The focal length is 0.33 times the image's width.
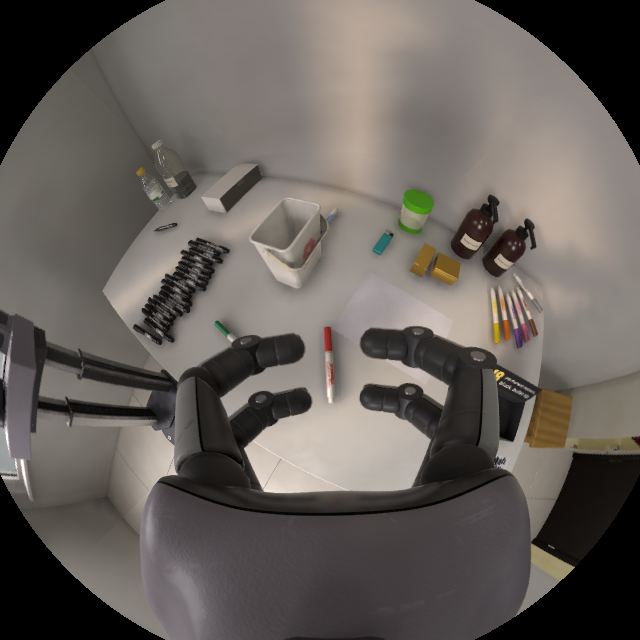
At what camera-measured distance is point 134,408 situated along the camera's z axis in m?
0.81

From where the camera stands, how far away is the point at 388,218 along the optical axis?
1.613ft

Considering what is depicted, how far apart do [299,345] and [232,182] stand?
650mm

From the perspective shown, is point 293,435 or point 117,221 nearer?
point 293,435

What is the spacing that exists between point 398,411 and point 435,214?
0.55 m

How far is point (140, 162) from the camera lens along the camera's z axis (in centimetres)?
61.1

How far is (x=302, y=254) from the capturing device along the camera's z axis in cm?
36.2

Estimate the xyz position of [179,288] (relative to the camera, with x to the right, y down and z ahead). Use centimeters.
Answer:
(-35.5, -8.0, 45.7)

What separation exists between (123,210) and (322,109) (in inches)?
43.39

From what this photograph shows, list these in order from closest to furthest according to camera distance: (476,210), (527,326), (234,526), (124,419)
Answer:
(234,526) < (476,210) < (527,326) < (124,419)

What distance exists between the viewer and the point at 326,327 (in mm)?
393

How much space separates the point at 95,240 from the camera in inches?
23.43

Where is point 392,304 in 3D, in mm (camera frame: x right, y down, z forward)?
(145, -31, 411)

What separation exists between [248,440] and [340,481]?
1.043 ft

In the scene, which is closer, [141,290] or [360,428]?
[360,428]

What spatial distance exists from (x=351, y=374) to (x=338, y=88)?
597mm

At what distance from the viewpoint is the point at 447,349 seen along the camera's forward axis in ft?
0.26

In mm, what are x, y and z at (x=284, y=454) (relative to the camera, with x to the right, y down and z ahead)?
(-64, 243, 331)

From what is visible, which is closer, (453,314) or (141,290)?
(453,314)

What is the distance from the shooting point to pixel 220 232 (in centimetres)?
52.6

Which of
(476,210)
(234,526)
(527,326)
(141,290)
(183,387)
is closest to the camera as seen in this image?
(234,526)

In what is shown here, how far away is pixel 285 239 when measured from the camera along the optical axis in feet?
1.38

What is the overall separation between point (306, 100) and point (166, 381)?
4.385 ft
